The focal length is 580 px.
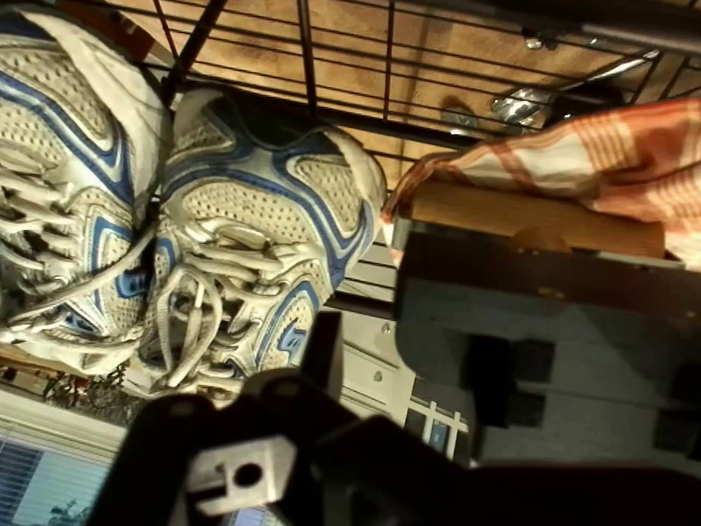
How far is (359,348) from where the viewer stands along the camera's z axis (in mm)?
2096

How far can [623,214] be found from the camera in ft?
0.803

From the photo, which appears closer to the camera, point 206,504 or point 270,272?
point 206,504

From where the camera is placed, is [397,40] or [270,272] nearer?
[270,272]

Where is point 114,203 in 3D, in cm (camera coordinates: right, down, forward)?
(-10.6, -2.7, 26.9)

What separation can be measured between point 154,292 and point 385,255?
140 millimetres

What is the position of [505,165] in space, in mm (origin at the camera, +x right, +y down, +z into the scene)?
(70, -44, 255)

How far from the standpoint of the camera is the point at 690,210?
0.223m

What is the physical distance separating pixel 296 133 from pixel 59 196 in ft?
0.382

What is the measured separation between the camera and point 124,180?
26.6 cm

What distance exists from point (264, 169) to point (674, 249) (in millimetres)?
183

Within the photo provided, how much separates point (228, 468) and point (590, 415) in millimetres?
83

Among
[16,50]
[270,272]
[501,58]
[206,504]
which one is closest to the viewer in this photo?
[206,504]

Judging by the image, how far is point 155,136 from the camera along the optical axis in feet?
0.895

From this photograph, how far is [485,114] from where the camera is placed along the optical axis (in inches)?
24.83

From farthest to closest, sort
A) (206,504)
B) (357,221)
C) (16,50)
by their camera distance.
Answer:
(357,221), (16,50), (206,504)

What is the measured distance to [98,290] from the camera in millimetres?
307

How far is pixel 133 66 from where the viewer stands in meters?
0.239

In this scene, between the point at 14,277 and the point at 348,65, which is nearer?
the point at 14,277

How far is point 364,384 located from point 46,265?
184.5 cm

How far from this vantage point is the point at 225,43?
64.8 centimetres

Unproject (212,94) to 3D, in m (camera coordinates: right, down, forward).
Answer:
(-0.054, -0.066, 0.231)

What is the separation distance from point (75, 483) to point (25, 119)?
206.2cm
